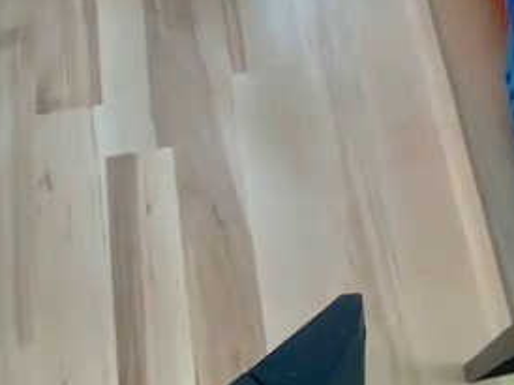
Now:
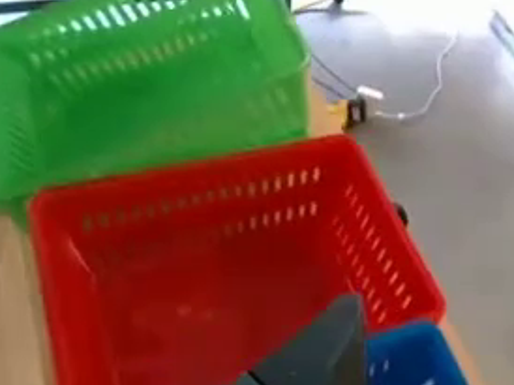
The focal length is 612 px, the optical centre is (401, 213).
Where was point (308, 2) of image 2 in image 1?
out of view
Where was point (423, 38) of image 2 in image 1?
out of view
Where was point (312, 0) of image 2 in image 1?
out of view
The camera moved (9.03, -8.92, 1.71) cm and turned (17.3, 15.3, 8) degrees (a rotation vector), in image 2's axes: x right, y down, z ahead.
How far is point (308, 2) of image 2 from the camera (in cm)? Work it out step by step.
Match in image 1: out of view, so can't triangulate
Estimated depth: about 228.2 cm
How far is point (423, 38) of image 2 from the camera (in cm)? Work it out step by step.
Match in image 1: out of view, so can't triangulate
Estimated depth: about 230.3 cm
